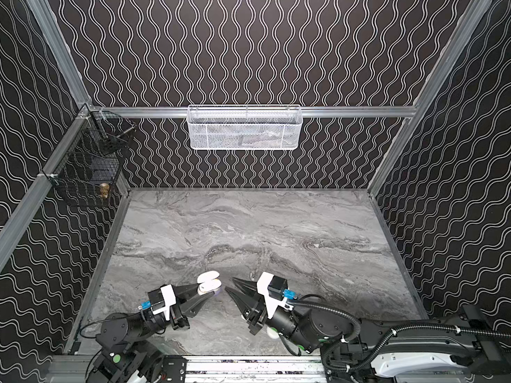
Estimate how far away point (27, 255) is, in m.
0.69
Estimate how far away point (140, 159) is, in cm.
114.2
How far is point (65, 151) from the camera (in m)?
0.78
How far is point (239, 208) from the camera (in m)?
1.17
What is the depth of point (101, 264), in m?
1.03
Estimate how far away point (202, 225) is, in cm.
109.9
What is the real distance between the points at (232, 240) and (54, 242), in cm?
60.0
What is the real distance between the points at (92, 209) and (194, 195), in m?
0.42
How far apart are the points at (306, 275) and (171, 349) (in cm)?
52.4
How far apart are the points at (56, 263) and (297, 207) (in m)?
0.93
